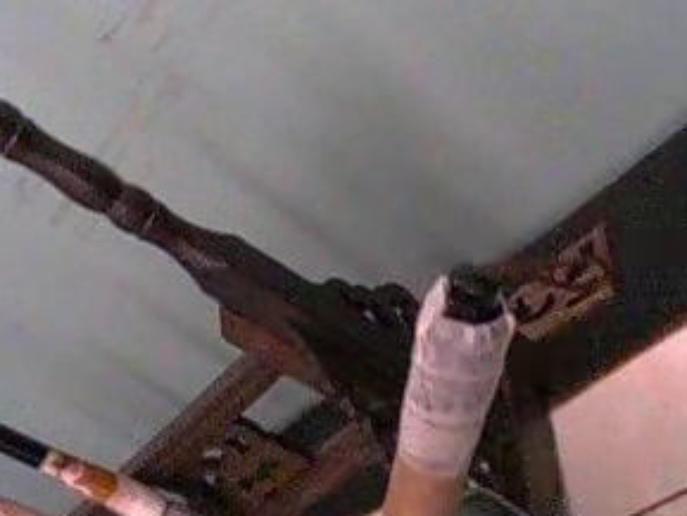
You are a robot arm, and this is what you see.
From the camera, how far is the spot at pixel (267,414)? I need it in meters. The depth is 0.474 m.
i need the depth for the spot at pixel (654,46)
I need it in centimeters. Around 33.5 cm.
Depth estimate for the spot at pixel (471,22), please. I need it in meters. Maybe 0.333 m.
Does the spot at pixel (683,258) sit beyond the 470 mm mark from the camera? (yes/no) No.
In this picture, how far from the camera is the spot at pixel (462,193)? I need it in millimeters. About 386 mm.
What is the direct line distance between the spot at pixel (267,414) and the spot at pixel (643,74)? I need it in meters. My estimate is 0.245 m.
